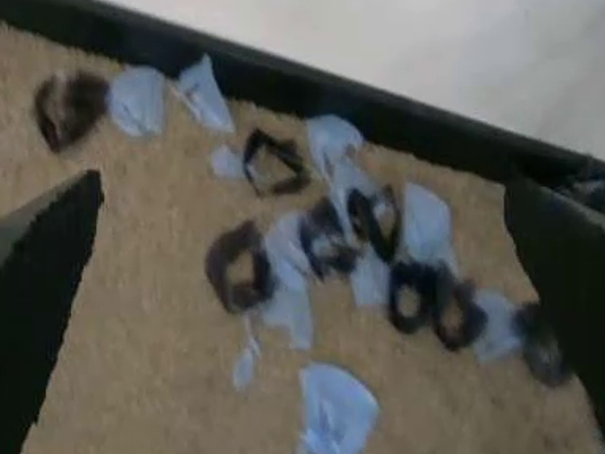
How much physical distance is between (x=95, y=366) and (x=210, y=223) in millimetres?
123

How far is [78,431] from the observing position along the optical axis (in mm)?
348

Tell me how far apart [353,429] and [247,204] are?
15.9 cm

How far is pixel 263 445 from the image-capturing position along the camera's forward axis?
1.239 ft

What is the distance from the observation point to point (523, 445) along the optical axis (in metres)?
0.429

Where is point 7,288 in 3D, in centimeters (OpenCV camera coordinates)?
(-4.9, 0.8, 8.1)

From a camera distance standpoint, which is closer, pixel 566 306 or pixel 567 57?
pixel 566 306

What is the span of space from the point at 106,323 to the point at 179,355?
58mm

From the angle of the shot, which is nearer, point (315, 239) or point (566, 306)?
point (566, 306)

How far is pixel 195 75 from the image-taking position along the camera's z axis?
444 mm

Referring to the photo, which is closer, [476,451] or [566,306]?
[566,306]

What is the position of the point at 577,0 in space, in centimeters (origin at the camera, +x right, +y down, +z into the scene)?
(19.6, -12.2, 37.7)

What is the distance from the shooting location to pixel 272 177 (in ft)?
1.485

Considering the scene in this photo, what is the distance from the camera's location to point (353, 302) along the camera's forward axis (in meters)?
0.432

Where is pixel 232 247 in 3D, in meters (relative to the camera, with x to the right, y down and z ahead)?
(-0.058, 0.013, 0.424)

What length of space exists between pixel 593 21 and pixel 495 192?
0.496ft

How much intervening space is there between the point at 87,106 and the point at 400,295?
29.5 centimetres

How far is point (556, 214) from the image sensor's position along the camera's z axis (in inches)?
4.35

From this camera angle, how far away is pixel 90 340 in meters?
0.370

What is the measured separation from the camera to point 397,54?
16.86 inches

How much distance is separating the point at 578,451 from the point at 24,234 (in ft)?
1.523
